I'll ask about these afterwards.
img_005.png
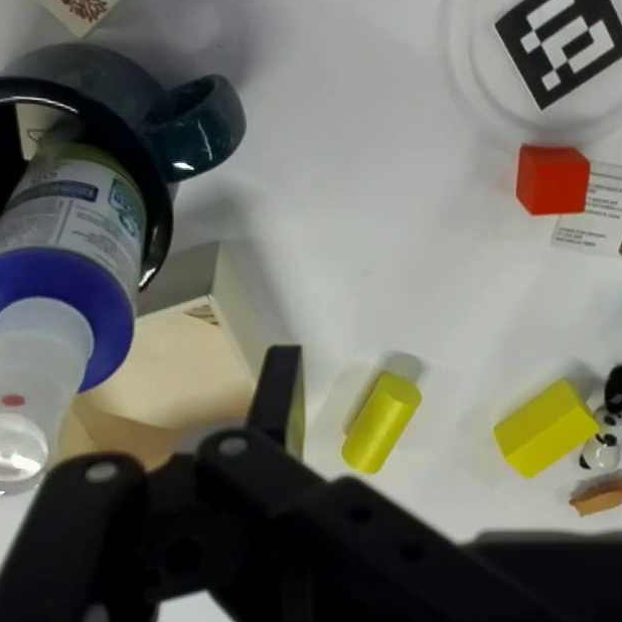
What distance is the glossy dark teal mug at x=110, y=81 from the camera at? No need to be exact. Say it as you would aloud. thirty-one centimetres
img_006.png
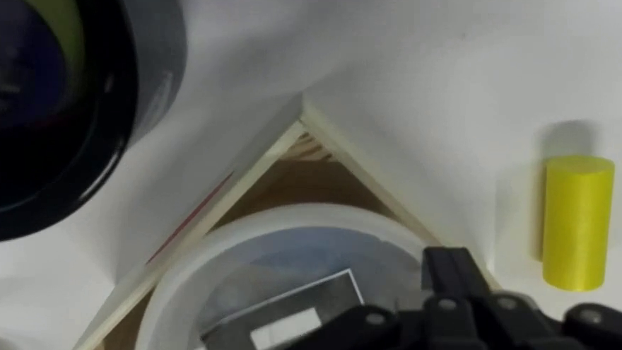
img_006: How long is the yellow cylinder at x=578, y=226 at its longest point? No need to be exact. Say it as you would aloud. seven centimetres
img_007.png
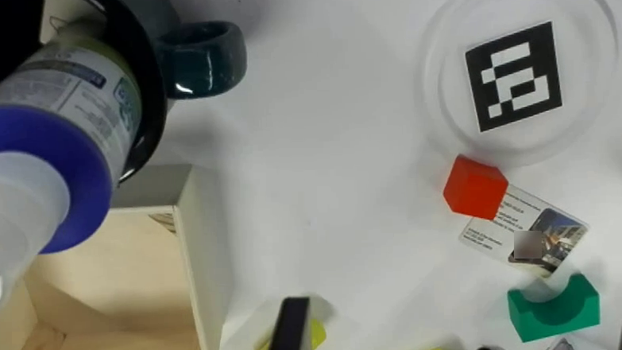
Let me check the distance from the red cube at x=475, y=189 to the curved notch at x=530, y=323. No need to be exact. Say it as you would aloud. twelve centimetres
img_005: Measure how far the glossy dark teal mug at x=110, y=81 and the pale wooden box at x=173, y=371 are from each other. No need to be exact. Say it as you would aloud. twenty centimetres
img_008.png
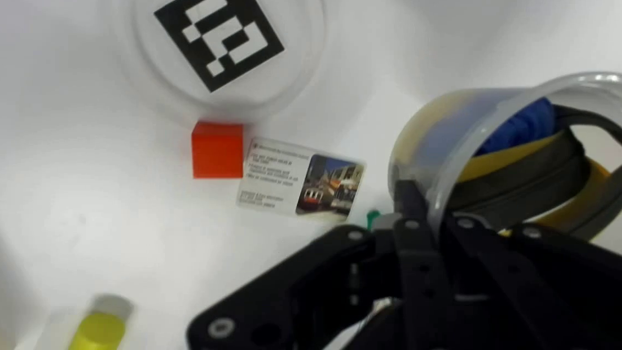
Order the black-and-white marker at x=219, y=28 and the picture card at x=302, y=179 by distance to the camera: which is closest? the black-and-white marker
